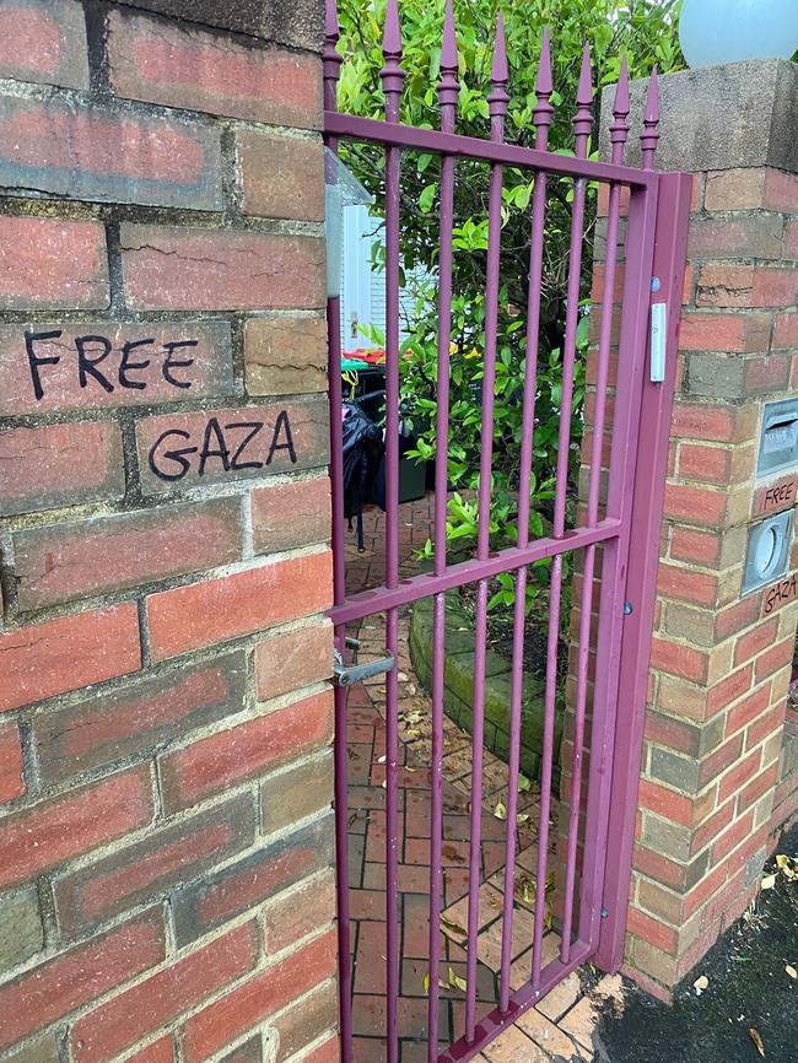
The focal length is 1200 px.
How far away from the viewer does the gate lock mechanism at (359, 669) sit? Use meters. About 1.565 m.
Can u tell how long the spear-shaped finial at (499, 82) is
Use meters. About 0.171 m.
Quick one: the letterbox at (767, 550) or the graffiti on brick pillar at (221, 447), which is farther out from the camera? The letterbox.
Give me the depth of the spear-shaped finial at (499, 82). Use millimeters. About 1608 mm.
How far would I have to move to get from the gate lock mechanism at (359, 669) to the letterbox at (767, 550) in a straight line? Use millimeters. About 964 mm.
